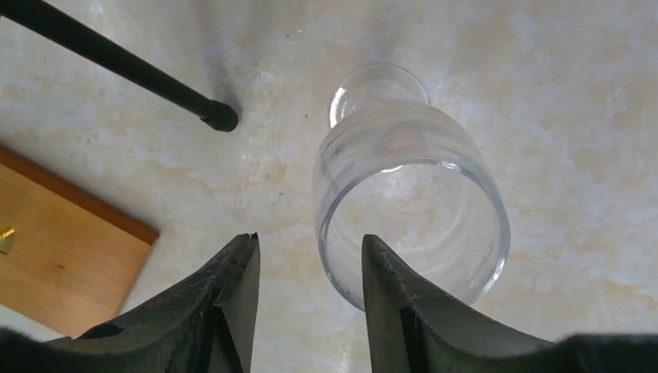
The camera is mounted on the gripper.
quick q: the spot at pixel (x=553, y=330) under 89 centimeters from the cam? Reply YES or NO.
YES

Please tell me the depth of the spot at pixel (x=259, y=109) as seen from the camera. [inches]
~12.0 inches

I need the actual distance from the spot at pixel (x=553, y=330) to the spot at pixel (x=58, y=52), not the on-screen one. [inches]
~16.7 inches

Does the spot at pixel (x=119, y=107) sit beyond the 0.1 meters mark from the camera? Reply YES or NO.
YES

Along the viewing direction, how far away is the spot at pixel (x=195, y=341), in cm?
~7.1 centimeters

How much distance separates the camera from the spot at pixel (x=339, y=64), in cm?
~29.2 centimeters

